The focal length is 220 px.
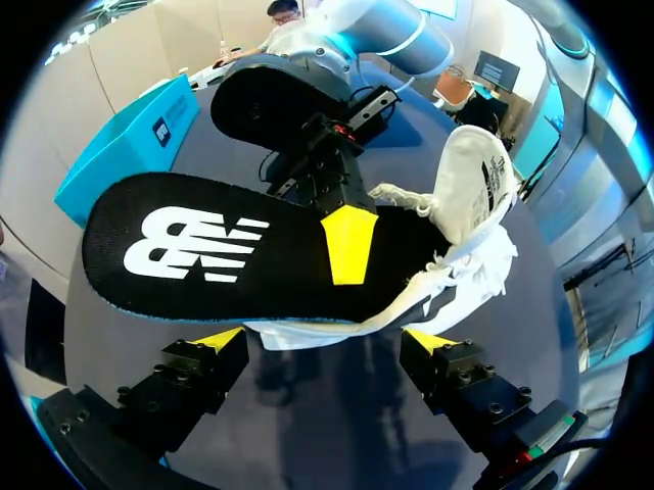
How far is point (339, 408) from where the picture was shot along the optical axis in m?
0.159

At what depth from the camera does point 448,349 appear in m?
0.074

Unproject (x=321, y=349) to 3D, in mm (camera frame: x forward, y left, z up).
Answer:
(187, 4, -93)

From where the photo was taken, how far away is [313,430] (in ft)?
0.486

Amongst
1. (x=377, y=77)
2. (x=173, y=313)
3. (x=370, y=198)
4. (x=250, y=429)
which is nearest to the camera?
(x=173, y=313)

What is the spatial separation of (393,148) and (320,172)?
0.259 m

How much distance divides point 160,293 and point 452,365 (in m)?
0.112

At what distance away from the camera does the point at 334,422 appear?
15.2cm

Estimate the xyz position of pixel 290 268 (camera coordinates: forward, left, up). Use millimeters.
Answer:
(96, 15, -9)

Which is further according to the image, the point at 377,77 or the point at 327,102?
the point at 377,77

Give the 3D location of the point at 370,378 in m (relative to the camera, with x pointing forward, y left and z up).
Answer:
(0.172, -0.042, -0.119)

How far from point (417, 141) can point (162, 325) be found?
0.488 metres

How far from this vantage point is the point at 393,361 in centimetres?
17.8

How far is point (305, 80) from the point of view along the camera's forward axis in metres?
0.103

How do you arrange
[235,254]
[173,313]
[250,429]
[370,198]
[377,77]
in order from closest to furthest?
[173,313] → [235,254] → [370,198] → [250,429] → [377,77]

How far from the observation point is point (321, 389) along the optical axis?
168 mm

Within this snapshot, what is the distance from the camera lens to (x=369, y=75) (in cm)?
53.3

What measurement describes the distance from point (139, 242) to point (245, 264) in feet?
0.149

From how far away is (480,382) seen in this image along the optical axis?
52 millimetres

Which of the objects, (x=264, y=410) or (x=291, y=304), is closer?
(x=291, y=304)

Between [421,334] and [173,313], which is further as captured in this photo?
[421,334]

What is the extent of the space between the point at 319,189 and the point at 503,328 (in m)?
0.259

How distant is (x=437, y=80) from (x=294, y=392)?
5.381 feet
